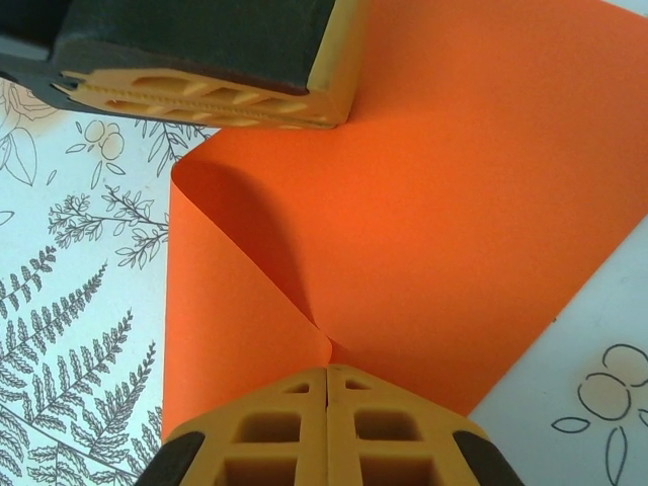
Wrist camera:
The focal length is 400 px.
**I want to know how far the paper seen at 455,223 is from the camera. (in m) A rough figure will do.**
0.10 m

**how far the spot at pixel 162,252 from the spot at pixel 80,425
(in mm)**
55 mm

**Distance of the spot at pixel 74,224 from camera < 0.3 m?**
yes

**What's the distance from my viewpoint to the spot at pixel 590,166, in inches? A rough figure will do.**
4 in

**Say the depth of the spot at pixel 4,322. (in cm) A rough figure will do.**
13 cm

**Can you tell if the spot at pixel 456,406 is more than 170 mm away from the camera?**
no

